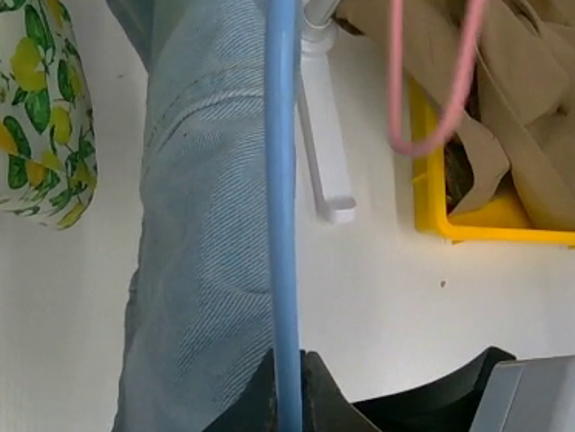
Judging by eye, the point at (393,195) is 60 cm from the camera.
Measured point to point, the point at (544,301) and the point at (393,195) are 21 cm apart.
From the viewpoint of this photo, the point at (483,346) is 59 cm away.
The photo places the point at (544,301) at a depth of 63 cm.
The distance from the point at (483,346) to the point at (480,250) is 10 cm.
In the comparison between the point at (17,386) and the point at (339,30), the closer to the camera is the point at (17,386).
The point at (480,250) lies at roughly 62 cm from the camera.
